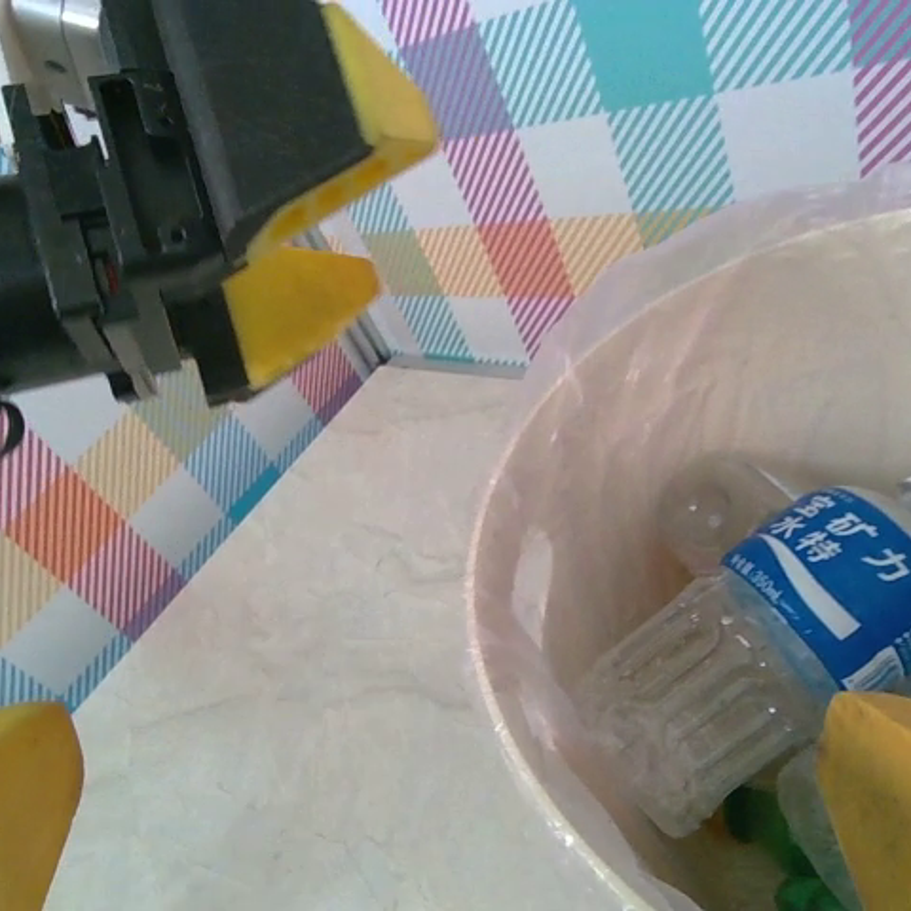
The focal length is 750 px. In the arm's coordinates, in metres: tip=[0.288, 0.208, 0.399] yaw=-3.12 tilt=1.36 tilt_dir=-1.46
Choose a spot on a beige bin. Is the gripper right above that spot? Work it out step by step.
Beige bin: pixel (855, 331)
Going straight down, the gripper lands: below the picture
Gap right in the picture ~ 0.129 m
Gap up in the picture ~ 0.217 m
Picture right, in the arm's axes = (cos(yaw), sin(yaw)) = (cos(-3.12), sin(-3.12)) = (-1.000, -0.022)
Picture up, in the arm's axes = (-sin(yaw), cos(yaw)) = (0.022, -1.000)
Move = gap right * picture right + gap up * picture up = 0.129 * (-1.000, -0.022) + 0.217 * (0.022, -1.000) = (-0.124, -0.220) m
New position = tip + move = (0.288, 0.208) + (-0.124, -0.220) = (0.164, -0.012) m
Distance to move = sqrt((-0.124)**2 + (-0.220)**2) = 0.253 m
Lined up (within 0.02 m)? 0.253 >= 0.02, so no
